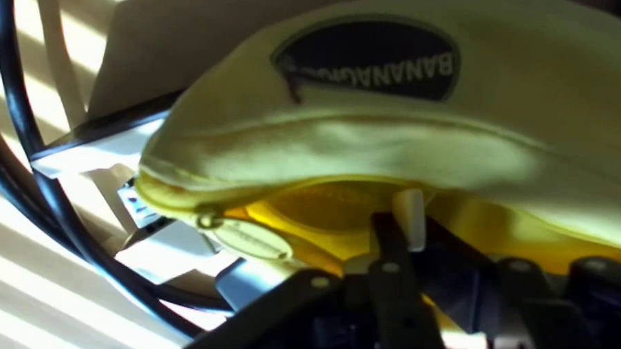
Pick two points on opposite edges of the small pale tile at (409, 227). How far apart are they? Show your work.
Actual size ≈ 1.8 cm
Edges: (408, 189), (411, 251)
Apparent size = √((411 − 408)² + (251 − 189)²) = 62 px
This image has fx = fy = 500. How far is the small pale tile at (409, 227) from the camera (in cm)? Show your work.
Depth = focal length × actual size ÷ apparent size = 500 × 1.8 ÷ 62 = 14.5 cm
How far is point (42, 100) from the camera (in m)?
0.199
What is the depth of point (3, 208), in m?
0.219
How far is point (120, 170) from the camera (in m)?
0.206
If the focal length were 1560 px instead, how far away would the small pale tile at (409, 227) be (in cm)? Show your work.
Depth = focal length × actual size ÷ apparent size = 1560 × 1.8 ÷ 62 = 45.3 cm
